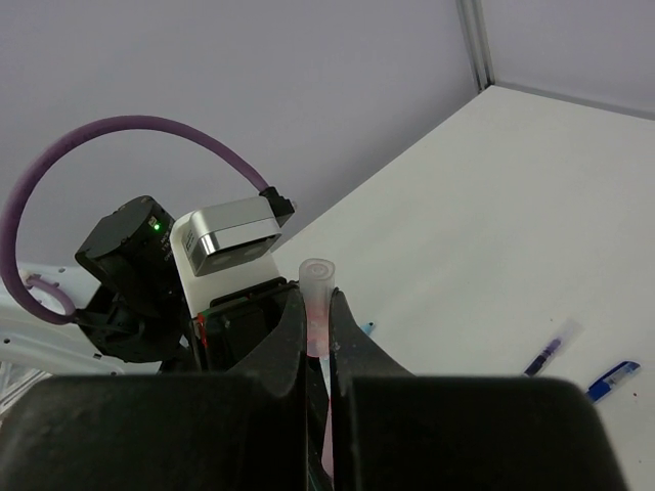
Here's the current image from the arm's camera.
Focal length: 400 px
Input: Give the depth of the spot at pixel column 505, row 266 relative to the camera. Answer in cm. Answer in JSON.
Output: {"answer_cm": 52.7}
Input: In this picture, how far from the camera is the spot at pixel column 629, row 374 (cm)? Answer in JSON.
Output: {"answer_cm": 38.6}
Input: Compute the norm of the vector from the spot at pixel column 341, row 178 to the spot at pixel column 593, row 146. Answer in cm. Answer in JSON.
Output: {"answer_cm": 43.8}
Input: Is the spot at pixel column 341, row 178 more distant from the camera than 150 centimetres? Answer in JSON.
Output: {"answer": false}
